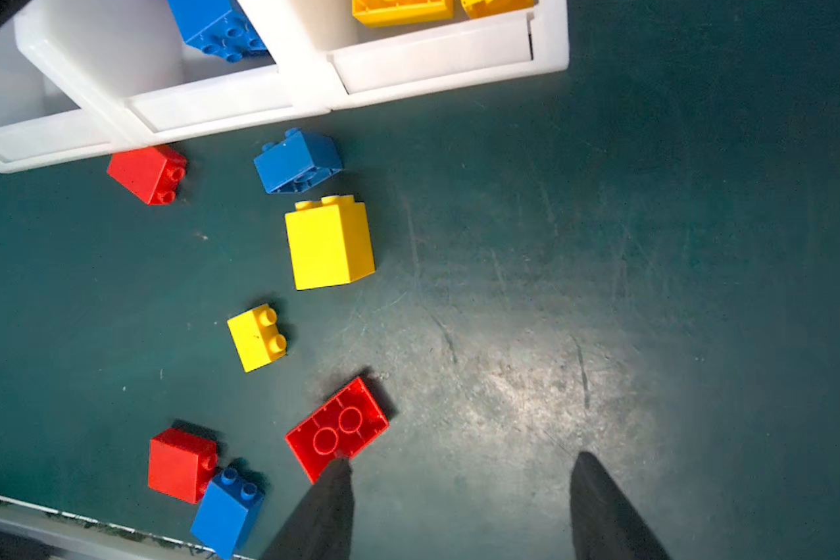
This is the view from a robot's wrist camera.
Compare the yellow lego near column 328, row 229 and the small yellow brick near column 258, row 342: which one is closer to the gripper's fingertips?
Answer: The yellow lego
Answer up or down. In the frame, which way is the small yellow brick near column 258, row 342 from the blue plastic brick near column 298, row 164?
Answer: Down
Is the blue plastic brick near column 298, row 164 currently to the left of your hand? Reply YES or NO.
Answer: YES
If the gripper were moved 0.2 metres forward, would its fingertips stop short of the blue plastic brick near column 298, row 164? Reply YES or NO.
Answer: NO
